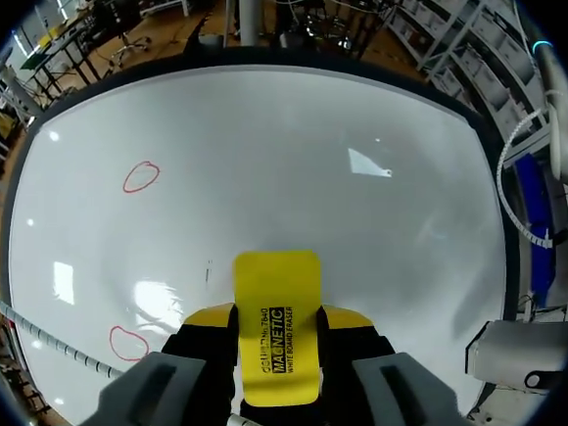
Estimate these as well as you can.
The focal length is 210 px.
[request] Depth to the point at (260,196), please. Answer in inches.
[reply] That's 6.5 inches.
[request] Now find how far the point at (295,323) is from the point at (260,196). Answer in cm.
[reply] The distance is about 10.2 centimetres.
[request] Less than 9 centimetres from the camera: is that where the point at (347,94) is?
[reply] no
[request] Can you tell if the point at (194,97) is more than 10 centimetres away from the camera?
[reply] yes
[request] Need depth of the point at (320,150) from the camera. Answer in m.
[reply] Roughly 0.182 metres.
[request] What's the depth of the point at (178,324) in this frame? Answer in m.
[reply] I'd say 0.132 metres.
